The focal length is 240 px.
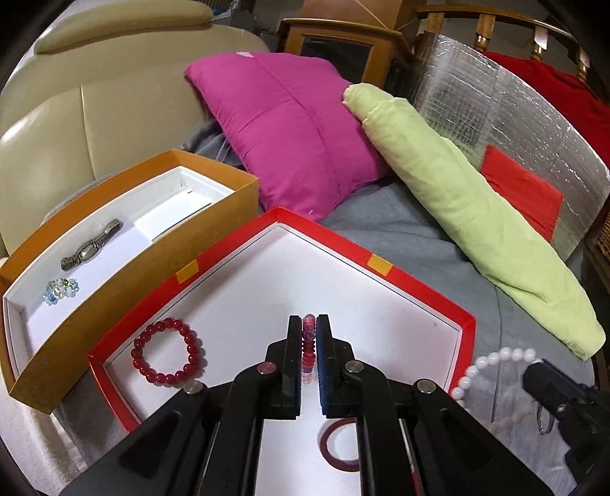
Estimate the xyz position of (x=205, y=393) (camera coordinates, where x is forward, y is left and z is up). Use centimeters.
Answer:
(6.4, 3.3, -4.3)

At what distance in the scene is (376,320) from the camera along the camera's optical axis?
21.6 cm

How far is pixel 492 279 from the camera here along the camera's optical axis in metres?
0.326

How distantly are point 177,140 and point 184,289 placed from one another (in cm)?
30.8

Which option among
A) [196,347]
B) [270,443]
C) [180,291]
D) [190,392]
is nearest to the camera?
[190,392]

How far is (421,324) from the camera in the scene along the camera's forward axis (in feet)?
0.717

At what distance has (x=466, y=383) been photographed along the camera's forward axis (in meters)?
0.109

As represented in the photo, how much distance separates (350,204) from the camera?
36.4 centimetres

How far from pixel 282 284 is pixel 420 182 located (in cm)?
27.0

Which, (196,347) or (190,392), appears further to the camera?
(196,347)

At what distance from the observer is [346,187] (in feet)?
1.179

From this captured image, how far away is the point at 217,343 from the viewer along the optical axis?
17.8 centimetres

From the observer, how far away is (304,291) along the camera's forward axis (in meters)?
0.230

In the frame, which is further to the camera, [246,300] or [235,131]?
[235,131]

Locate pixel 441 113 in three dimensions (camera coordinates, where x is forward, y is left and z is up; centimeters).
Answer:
(66.4, -53.8, 58.3)

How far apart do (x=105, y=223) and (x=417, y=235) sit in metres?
0.453

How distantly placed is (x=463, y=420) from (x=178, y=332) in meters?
0.205
